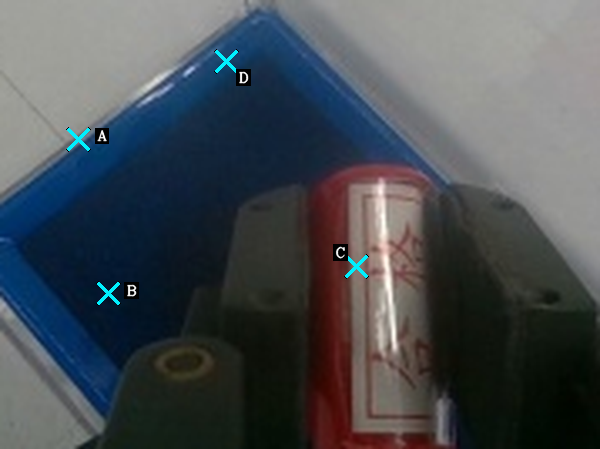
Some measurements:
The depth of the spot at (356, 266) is 8.9 cm.
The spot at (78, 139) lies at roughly 15.1 cm from the camera.
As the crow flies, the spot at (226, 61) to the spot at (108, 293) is 5.5 cm.
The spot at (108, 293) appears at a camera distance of 14.4 cm.
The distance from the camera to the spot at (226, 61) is 15.8 cm.
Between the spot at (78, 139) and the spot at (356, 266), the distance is 8.5 cm.
